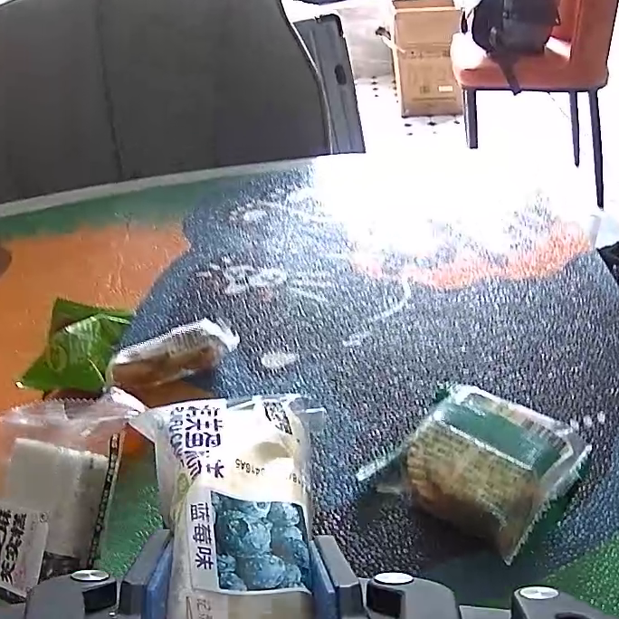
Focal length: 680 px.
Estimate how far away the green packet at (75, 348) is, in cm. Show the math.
Real size ≈ 3.4 cm
Opposite edges: (47, 336), (108, 363)
Apparent size = √((108 − 47)² + (363 − 336)²) = 67 px
Distance = focal length × real size / apparent size = 680 × 3.4 / 67 = 34.5 cm
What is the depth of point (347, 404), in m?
0.30
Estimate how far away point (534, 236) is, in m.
0.37
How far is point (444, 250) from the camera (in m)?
0.38
